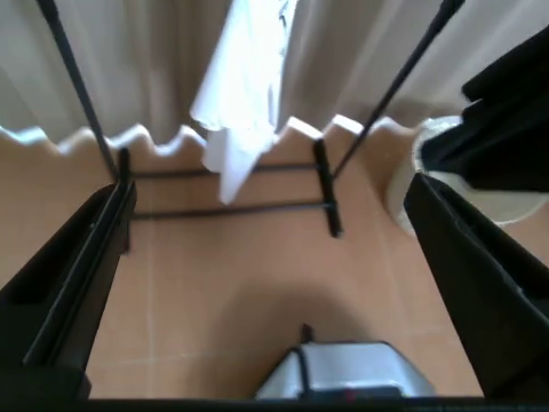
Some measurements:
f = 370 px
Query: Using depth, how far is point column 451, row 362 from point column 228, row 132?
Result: Approximately 110.4 cm.
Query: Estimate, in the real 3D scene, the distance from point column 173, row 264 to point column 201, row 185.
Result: Just about 32.1 cm.
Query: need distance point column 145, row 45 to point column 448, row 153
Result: Close to 82.7 cm.
